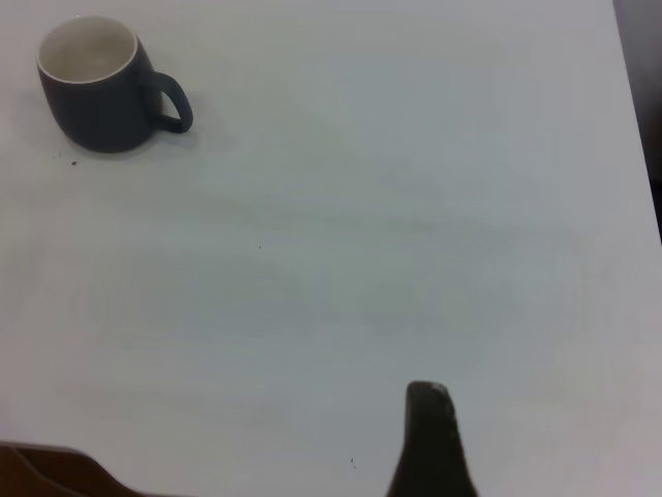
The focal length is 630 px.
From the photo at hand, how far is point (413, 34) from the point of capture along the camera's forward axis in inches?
25.97

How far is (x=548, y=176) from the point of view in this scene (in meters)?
0.575

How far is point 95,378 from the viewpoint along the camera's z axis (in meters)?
0.476

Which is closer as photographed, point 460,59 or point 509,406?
point 509,406

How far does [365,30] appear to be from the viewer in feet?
2.168

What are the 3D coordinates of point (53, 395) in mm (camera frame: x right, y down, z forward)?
(-201, 104, 469)

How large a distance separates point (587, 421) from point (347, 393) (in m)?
0.177

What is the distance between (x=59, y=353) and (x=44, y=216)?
128mm

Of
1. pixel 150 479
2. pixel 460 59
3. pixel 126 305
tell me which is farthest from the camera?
pixel 460 59

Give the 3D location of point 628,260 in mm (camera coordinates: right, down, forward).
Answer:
(255, 6, 535)

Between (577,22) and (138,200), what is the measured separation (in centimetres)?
49.0

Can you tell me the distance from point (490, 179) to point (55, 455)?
0.420 meters

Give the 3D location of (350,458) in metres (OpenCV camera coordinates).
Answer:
(0.018, 0.146, 0.451)

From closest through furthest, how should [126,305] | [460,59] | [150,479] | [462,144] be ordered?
[150,479]
[126,305]
[462,144]
[460,59]

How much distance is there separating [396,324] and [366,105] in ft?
0.755

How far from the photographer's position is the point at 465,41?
65.6 cm

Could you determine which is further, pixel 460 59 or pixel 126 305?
pixel 460 59

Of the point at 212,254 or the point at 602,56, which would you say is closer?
the point at 212,254

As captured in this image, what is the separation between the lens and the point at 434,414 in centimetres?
11.0

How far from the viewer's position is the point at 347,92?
0.619 metres

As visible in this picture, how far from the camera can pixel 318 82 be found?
625 millimetres

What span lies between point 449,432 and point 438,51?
0.601 meters

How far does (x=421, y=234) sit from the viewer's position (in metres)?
0.543
